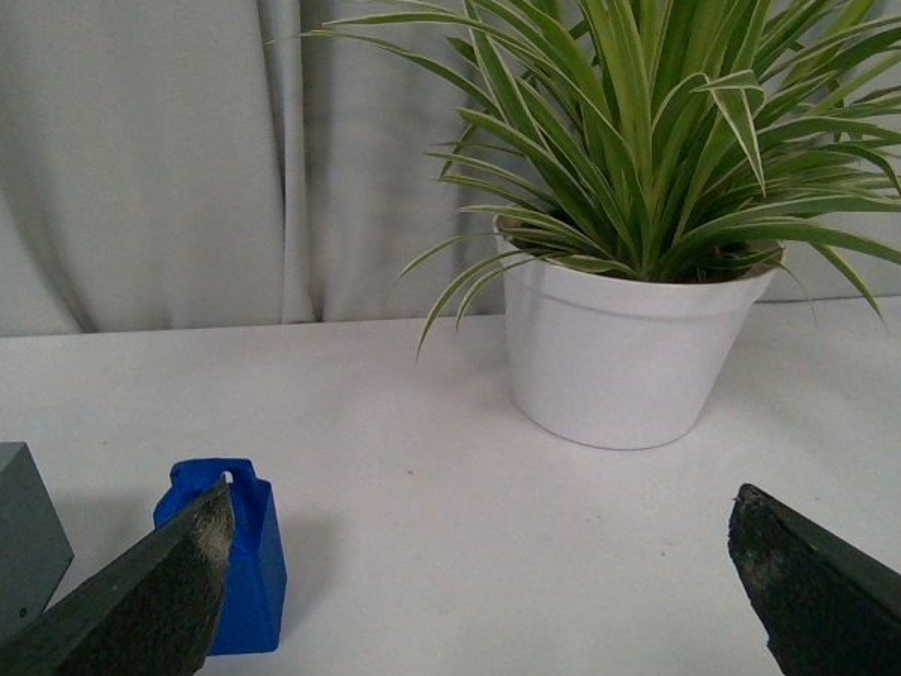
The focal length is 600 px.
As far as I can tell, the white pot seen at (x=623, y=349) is 36 cm from the camera.
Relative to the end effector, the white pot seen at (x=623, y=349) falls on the right.
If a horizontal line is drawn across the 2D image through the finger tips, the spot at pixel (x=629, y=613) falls below it.
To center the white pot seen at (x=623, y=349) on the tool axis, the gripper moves 11 cm right and 10 cm down.
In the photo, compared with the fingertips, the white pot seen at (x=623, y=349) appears higher.
